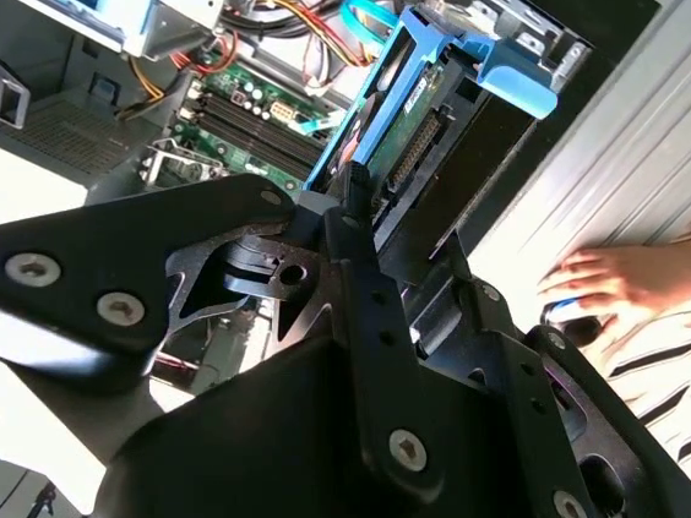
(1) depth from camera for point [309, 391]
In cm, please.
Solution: 7.7 centimeters.
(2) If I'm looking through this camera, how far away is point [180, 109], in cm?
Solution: 43.6 centimeters.
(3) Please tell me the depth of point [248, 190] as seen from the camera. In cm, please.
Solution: 10.9 centimeters.
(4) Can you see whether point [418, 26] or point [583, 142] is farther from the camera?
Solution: Point [583, 142].
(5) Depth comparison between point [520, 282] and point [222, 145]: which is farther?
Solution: Point [520, 282].
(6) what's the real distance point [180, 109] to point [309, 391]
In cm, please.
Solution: 41.7 centimeters.
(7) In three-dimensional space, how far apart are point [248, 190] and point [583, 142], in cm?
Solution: 45.8 centimeters.
